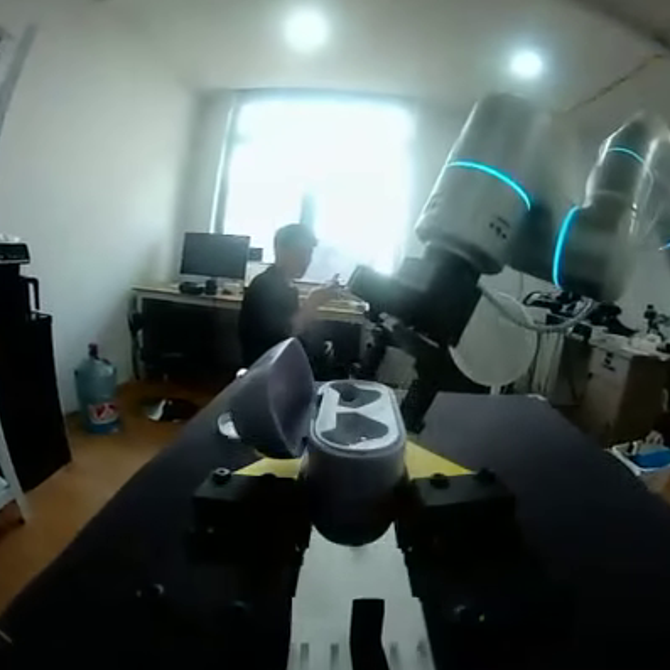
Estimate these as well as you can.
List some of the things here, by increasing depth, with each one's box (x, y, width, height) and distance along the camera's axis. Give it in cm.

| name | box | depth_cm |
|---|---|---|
| blue water jug | [74, 344, 46, 90] | 146.2 |
| black computer monitor | [181, 233, 69, 47] | 262.1 |
| office desk | [133, 284, 235, 94] | 265.9 |

